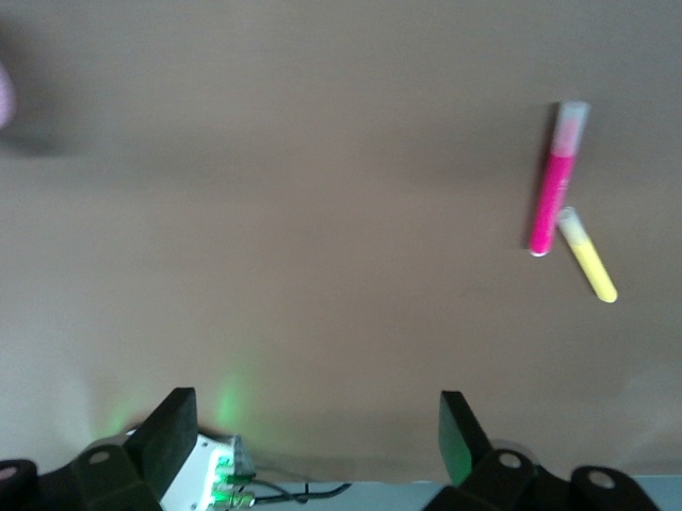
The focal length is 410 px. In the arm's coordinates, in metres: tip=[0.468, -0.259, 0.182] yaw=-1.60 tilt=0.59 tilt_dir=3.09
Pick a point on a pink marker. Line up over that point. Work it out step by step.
Pink marker: pixel (556, 181)
Spot straight below the gripper: (332, 181)
Offset right in the picture ≈ 0.168 m
Offset up in the picture ≈ 0.002 m
Picture right, in the arm's axes = (cos(yaw), sin(yaw)) = (cos(-1.60), sin(-1.60)) = (-0.029, -1.000)
Picture up, in the arm's axes = (-sin(yaw), cos(yaw)) = (1.000, -0.029)
Move = offset right × picture right + offset up × picture up = 0.168 × (-0.029, -1.000) + 0.002 × (1.000, -0.029) = (-0.003, -0.168) m
Target = tip + move = (0.468, -0.259) + (-0.003, -0.168) = (0.465, -0.427) m
Length of the move = √((-0.003)² + (-0.168)²) = 0.168 m
Lined up before the move (within 0.02 m)? 0.168 ≥ 0.02, so no
